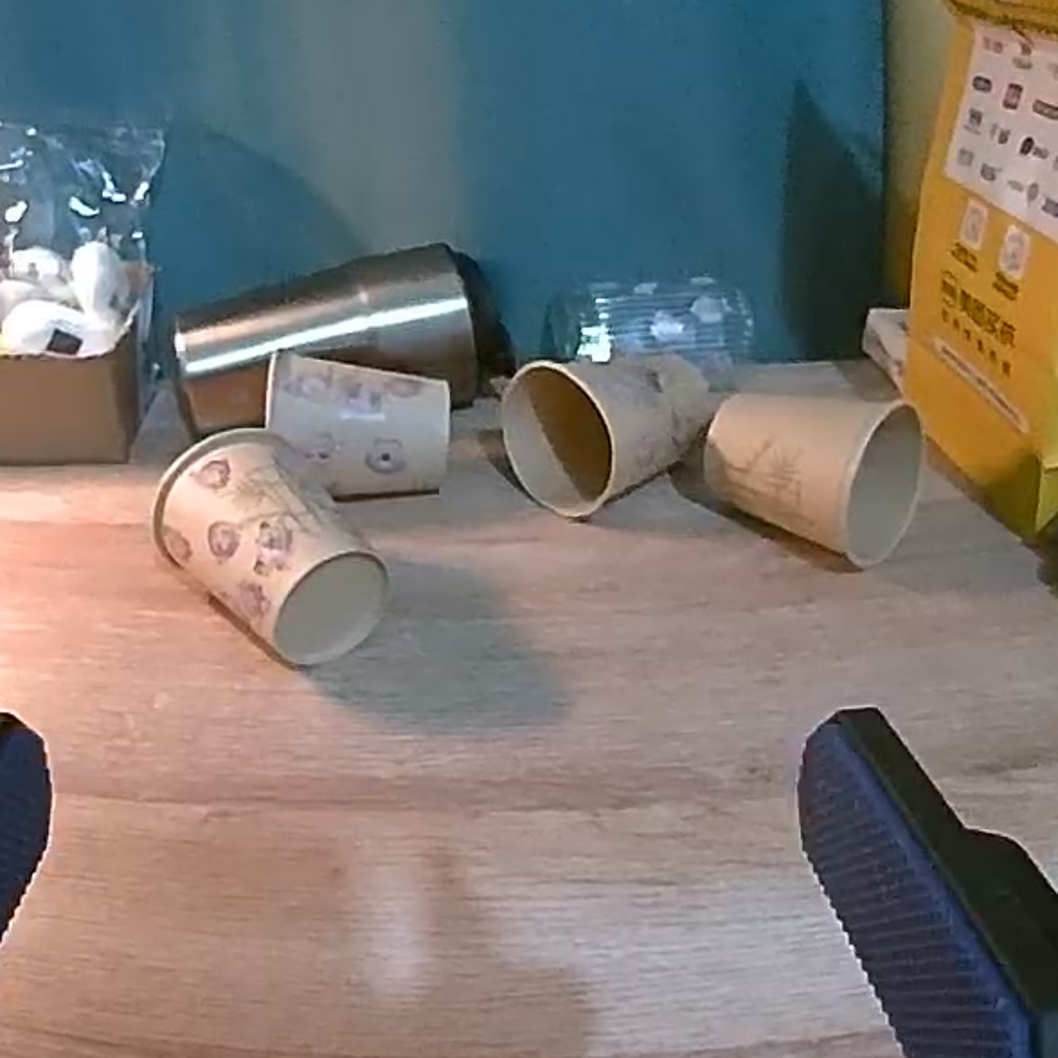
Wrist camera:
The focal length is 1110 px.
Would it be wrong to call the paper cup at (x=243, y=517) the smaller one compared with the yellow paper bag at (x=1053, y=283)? No.
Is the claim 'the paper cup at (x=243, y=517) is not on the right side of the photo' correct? Yes.
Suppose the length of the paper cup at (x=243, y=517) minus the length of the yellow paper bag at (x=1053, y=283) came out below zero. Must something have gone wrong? No.
